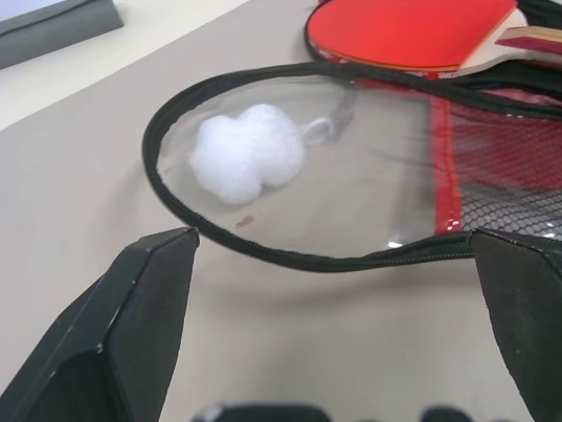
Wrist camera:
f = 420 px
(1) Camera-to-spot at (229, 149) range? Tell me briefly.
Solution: Somewhere near 21.8 cm.
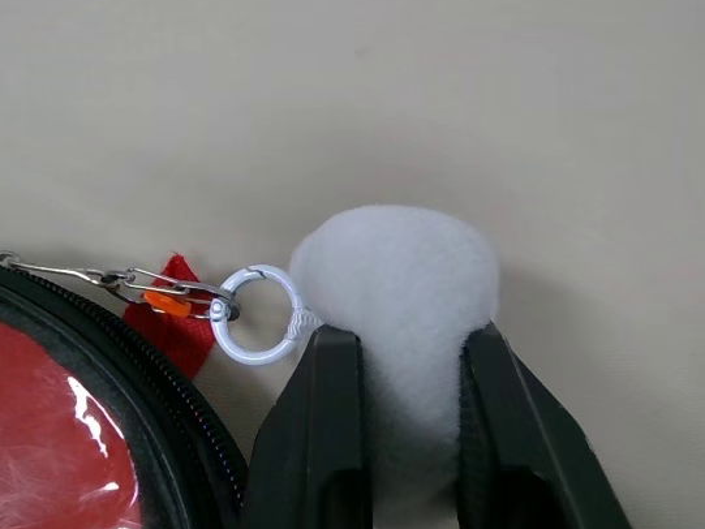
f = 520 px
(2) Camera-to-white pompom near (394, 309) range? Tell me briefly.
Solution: Somewhere near 7.5 cm.
